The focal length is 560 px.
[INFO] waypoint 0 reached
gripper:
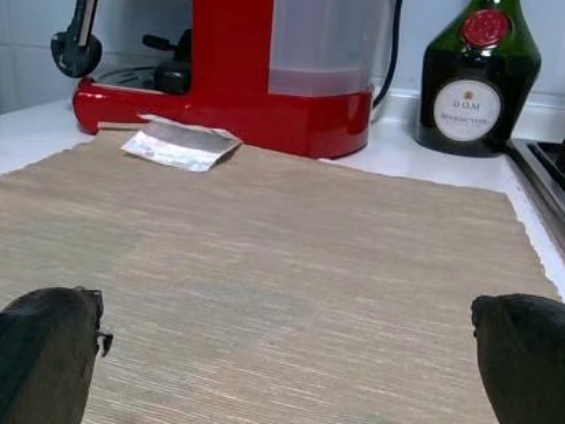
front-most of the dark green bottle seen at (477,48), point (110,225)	Point (110,225)
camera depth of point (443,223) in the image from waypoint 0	34.3 cm
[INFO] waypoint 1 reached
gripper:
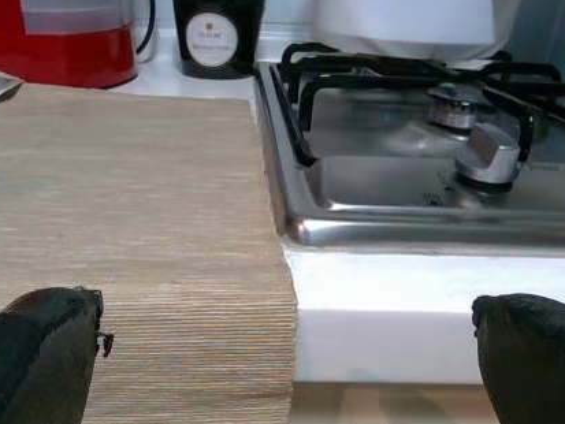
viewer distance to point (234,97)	54.4 cm
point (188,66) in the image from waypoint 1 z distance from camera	62.1 cm
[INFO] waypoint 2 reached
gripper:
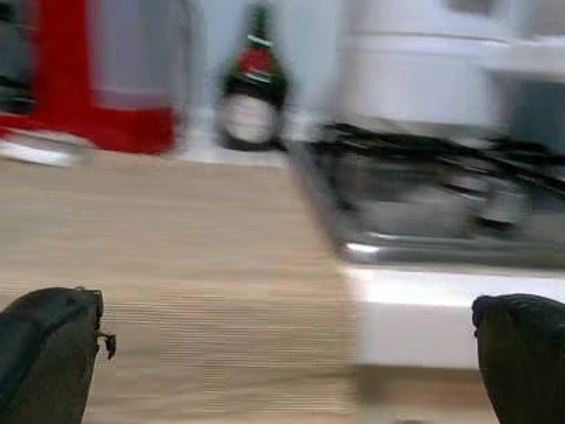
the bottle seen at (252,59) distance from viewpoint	68.6 cm
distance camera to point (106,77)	57.2 cm
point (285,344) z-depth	26.4 cm
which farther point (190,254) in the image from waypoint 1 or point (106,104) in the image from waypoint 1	Point (106,104) in the image from waypoint 1
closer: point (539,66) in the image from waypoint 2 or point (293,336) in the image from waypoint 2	Point (293,336) in the image from waypoint 2
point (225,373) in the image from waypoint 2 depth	26.3 cm
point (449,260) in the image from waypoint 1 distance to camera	24.5 cm
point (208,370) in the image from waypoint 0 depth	18.4 cm
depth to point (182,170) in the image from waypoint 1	33.0 cm
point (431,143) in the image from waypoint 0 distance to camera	53.9 cm
